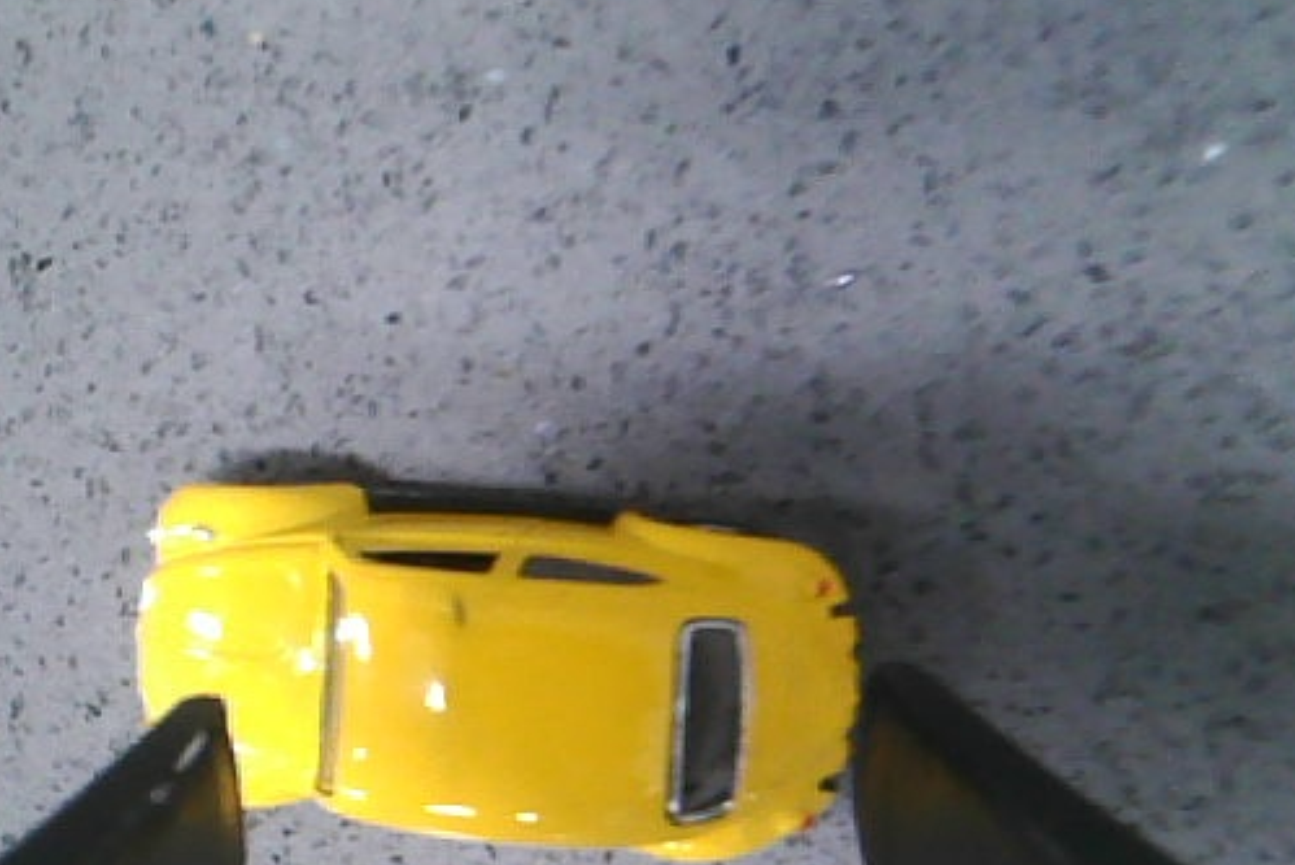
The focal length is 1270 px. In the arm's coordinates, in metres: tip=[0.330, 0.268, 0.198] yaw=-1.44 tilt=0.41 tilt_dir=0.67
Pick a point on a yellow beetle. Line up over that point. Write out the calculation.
Yellow beetle: at (468, 671)
Going straight down, the gripper lands at: (650, 669)
Gap right in the picture ~ -0.023 m
Gap up in the picture ~ 0.000 m
Picture right, in the arm's axes = (cos(yaw), sin(yaw)) = (cos(-1.44), sin(-1.44)) = (0.130, -0.991)
Picture up, in the arm's axes = (-sin(yaw), cos(yaw)) = (0.991, 0.130)
Move = gap right * picture right + gap up * picture up = -0.023 * (0.130, -0.991) + 0.000 * (0.991, 0.130) = (-0.003, 0.023) m
New position = tip + move = (0.330, 0.268) + (-0.003, 0.023) = (0.327, 0.291) m
Length of the move = sqrt((-0.003)**2 + 0.023**2) = 0.023 m
Already lined up (within 0.02 m)? 0.023 >= 0.02, so no
